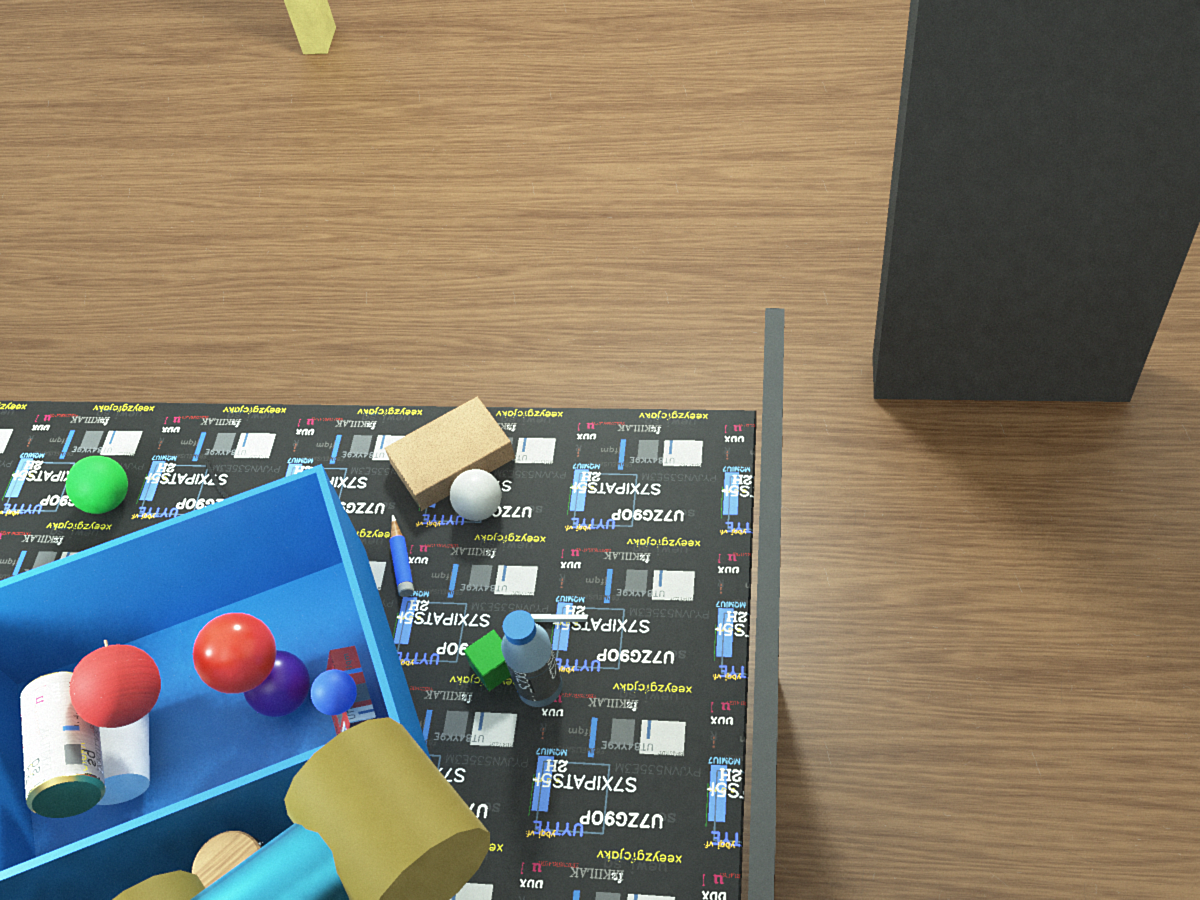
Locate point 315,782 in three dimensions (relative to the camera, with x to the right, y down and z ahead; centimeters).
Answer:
(-19.9, 23.3, 89.5)

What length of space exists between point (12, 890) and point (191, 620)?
0.358 meters

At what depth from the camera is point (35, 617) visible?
4.238 feet

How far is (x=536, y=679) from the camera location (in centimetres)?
123.8

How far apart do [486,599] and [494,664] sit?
10.4 cm

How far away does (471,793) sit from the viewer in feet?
4.087

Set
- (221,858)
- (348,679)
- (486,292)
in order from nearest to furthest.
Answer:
(221,858) < (348,679) < (486,292)

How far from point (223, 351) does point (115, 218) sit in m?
0.527

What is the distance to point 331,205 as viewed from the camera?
283.4 cm

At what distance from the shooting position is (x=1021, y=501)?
2.220 metres

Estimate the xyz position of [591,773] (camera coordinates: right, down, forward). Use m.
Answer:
(-0.008, 0.315, 1.244)

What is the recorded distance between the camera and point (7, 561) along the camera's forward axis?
1463 mm

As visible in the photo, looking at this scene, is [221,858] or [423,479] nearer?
[221,858]

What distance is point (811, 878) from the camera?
74.59 inches

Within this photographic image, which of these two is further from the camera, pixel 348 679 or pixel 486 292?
pixel 486 292

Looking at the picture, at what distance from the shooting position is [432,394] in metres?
2.497

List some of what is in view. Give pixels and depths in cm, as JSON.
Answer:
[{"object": "bottle", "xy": [530, 660], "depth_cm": 120.9}]

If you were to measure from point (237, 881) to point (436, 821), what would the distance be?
6.04 inches
